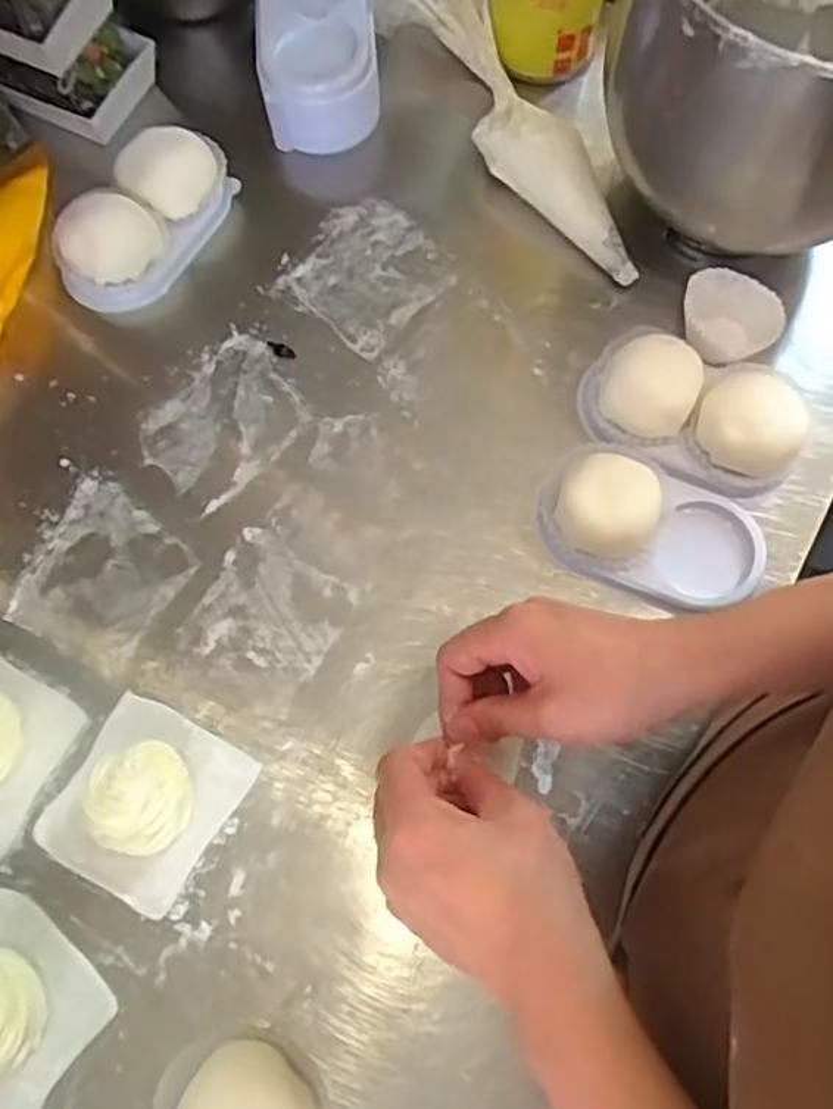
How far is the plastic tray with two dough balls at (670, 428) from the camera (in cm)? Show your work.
Edge pixels: (585, 372), (800, 452)
True span ≈ 14.9 cm
Apparent span = √((800 - 585)² + (452 - 372)²) = 229 px
Focal length ≈ 850 px
Depth = focal length × true span / apparent span = 850 × 14.9 / 229 = 55.3 cm
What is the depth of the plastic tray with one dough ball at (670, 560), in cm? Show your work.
Edge pixels: (543, 486), (758, 587)
True span ≈ 14.7 cm
Apparent span = √((758 - 543)² + (587 - 486)²) = 238 px
Depth = focal length × true span / apparent span = 850 × 14.7 / 238 = 52.5 cm
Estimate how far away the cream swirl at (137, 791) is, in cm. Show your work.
Edge pixels: (139, 742), (138, 857)
True span ≈ 6.5 cm
Apparent span = √((139 - 138)² + (857 - 742)²) = 115 px
Depth = focal length × true span / apparent span = 850 × 6.5 / 115 = 48.0 cm
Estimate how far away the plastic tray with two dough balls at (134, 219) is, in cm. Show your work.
Edge pixels: (218, 145), (70, 295)
True span ≈ 15.1 cm
Apparent span = √((218 - 70)² + (295 - 145)²) = 211 px
Depth = focal length × true span / apparent span = 850 × 15.1 / 211 = 60.8 cm
